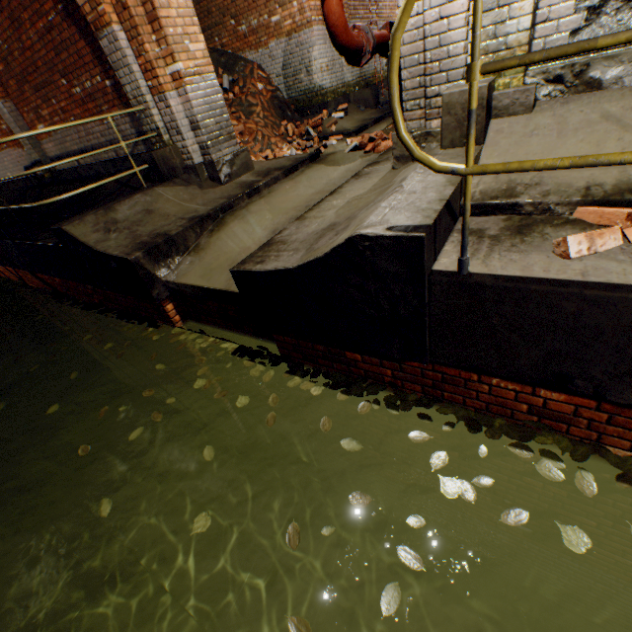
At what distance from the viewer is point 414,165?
313cm

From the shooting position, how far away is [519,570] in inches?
143

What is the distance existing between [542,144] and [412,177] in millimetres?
1084

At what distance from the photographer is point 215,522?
579 centimetres

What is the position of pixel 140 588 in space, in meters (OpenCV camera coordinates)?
(-3.05, 4.73, 5.49)

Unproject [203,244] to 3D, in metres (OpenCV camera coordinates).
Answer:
(-1.50, -0.96, 4.22)

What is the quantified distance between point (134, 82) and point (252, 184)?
2206 mm

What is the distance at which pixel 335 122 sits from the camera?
819 centimetres

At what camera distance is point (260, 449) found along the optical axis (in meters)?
6.04

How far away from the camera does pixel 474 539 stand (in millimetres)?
3732

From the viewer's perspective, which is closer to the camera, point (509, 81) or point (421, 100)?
point (509, 81)

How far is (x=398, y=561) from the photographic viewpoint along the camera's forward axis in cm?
447

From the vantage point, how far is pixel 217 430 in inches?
261

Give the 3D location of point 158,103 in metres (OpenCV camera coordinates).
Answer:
(-2.44, -3.30, 4.90)

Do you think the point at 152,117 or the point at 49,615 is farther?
the point at 49,615

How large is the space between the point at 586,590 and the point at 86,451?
16.6ft

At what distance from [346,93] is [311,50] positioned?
67.5 inches

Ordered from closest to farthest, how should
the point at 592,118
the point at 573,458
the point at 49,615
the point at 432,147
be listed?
the point at 573,458, the point at 592,118, the point at 432,147, the point at 49,615

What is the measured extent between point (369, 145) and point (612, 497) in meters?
5.82

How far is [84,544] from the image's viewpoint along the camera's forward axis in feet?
20.7

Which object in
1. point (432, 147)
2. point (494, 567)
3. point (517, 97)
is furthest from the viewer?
point (494, 567)

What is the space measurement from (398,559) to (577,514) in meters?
2.84

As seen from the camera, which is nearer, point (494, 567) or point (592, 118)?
point (592, 118)
